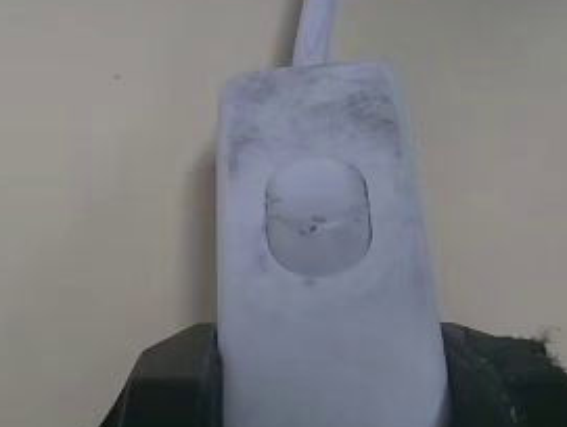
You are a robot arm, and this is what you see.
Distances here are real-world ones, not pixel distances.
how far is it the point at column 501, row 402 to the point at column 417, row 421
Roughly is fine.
0.01 m
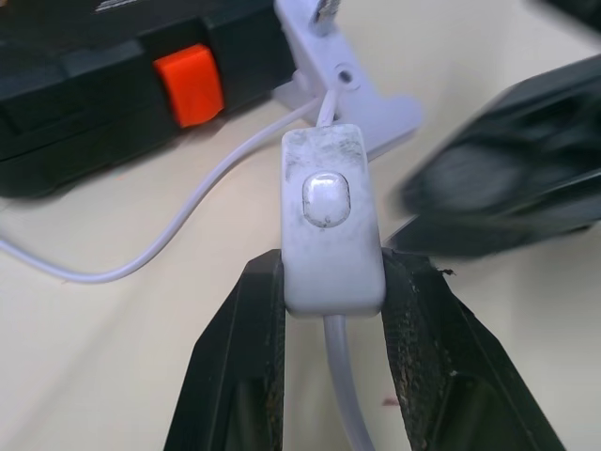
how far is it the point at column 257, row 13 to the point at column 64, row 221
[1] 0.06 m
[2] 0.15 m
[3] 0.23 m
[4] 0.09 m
[2] 0.15 m
